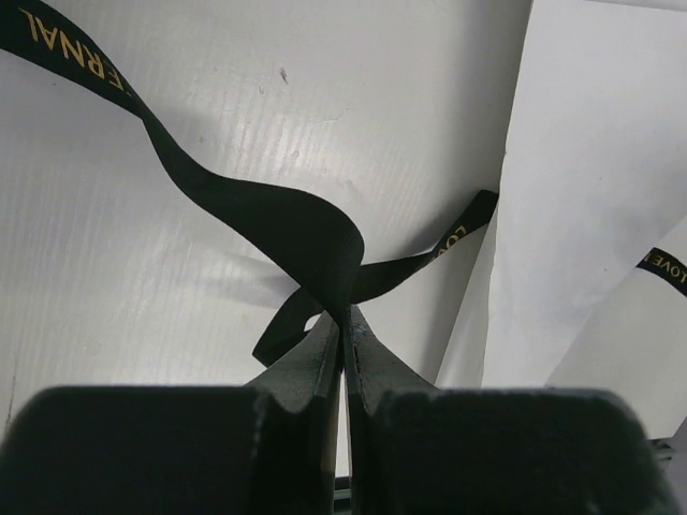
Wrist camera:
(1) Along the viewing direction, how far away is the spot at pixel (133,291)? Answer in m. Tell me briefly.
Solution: The spot at pixel (133,291) sits about 0.211 metres away.
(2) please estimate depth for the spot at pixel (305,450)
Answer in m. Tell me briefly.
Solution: Looks like 0.051 metres.
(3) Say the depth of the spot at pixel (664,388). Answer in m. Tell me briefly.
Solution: About 0.583 metres from the camera.
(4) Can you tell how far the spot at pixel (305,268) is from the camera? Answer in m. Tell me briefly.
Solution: Depth: 0.147 metres.
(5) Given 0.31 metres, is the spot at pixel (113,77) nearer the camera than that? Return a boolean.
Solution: True
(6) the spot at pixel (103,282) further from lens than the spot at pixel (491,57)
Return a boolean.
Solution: False
